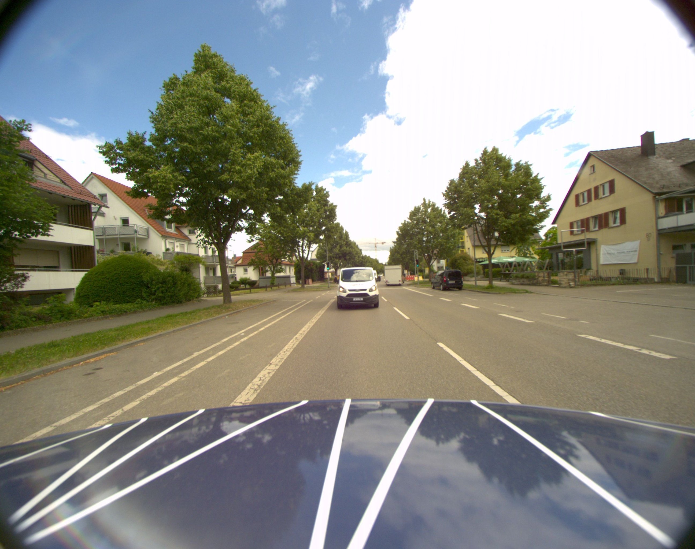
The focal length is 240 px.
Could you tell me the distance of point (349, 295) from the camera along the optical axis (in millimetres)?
10761

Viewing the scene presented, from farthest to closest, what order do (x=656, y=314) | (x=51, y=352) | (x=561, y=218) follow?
1. (x=561, y=218)
2. (x=656, y=314)
3. (x=51, y=352)

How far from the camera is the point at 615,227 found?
66.9 ft

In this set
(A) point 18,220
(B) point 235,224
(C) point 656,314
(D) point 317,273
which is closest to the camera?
(A) point 18,220

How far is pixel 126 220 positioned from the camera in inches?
1097

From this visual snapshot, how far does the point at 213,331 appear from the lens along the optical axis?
26.0 ft

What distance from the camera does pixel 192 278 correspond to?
14.2m

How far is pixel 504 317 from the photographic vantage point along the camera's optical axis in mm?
8807

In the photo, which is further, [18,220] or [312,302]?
[312,302]

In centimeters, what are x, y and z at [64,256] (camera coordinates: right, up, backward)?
(-1855, 136, -1593)

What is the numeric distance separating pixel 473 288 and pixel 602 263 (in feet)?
40.3

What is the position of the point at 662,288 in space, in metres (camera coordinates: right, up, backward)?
(18.01, -0.63, -14.02)

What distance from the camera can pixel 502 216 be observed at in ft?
58.8

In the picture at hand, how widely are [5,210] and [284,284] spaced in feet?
87.4

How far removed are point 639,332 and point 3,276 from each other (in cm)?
1714

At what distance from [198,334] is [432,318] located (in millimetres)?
7991

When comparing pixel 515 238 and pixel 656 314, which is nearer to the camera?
pixel 656 314

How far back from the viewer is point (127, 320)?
974 cm

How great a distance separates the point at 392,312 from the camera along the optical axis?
10536 millimetres

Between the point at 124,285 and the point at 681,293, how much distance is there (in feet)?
88.1

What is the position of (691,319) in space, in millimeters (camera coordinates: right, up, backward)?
(10527, -1289, -7491)

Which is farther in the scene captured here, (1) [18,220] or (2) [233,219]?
(2) [233,219]

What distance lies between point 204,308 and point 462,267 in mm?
31640
